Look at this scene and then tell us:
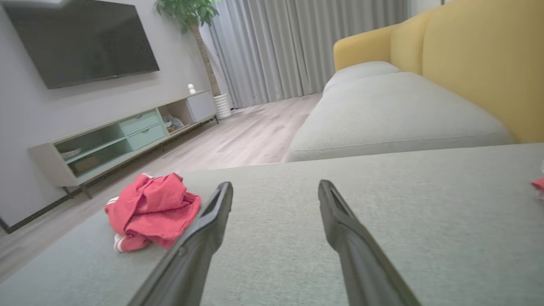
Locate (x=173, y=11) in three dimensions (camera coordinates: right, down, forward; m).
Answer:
(-1.257, -1.799, 2.811)

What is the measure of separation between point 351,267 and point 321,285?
0.144m

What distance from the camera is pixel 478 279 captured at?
0.153 m

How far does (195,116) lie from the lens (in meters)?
2.725

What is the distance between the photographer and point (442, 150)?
1.186 feet

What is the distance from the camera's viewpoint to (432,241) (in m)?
0.193

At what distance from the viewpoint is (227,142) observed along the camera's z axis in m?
2.114

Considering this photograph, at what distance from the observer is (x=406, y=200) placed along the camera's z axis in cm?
25.1

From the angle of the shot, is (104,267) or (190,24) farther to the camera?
(190,24)

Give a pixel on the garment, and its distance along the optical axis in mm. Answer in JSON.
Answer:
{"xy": [154, 210], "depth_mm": 323}

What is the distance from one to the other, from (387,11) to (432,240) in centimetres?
356.0

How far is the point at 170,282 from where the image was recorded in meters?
0.059

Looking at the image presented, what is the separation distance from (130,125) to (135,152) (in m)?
0.248

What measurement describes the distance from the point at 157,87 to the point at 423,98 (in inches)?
110.81

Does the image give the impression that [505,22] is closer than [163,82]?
Yes

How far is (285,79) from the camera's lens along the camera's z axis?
142.90 inches

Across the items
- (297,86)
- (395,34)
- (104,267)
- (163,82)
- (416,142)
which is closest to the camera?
(104,267)

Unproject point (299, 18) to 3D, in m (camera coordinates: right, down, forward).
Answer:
(0.405, -1.950, 3.226)
